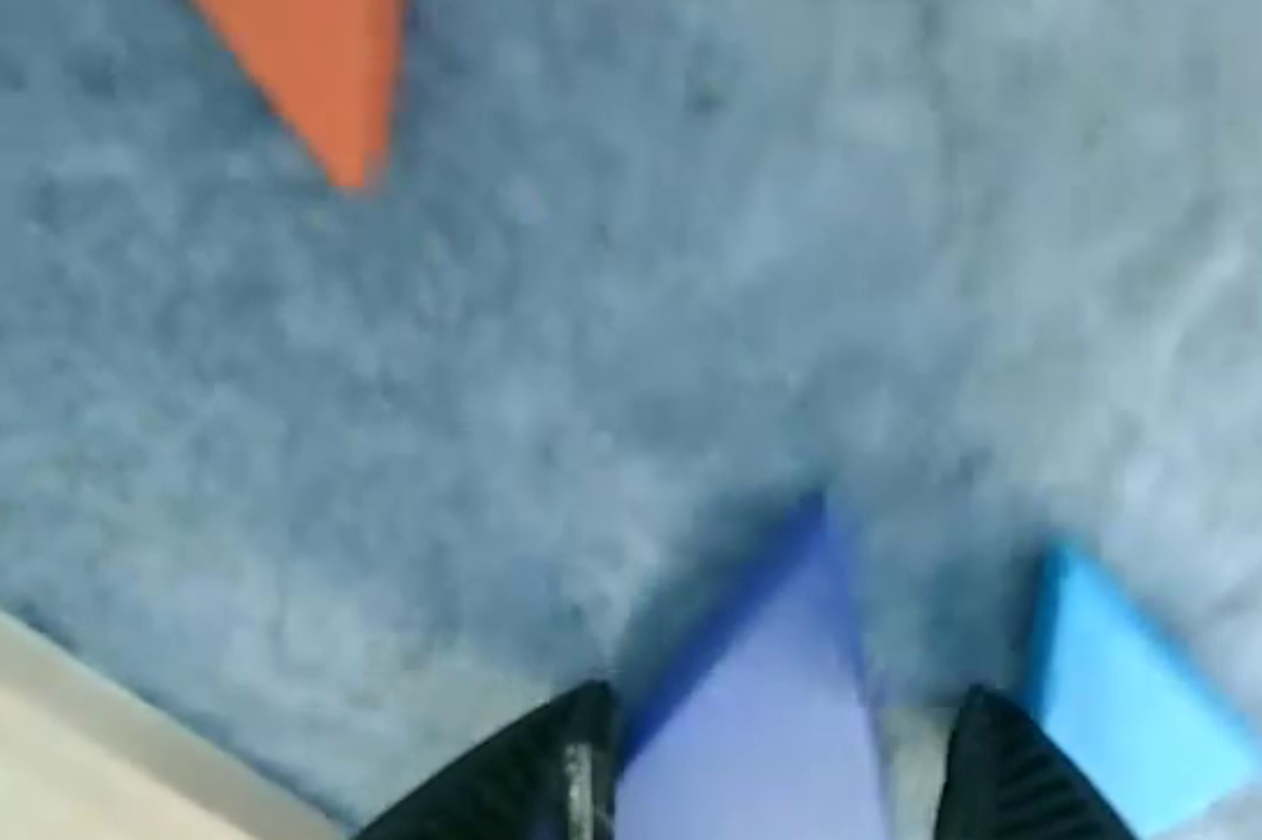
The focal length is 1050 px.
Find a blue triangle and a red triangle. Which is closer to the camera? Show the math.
Blue triangle: pixel (1114, 694), depth ≈ 11.1 cm
Red triangle: pixel (313, 31), depth ≈ 8.6 cm
Depths: 8.6 < 11.1
Closer: red triangle
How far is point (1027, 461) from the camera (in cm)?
10.9
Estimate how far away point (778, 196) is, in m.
0.098
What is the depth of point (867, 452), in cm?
10.9
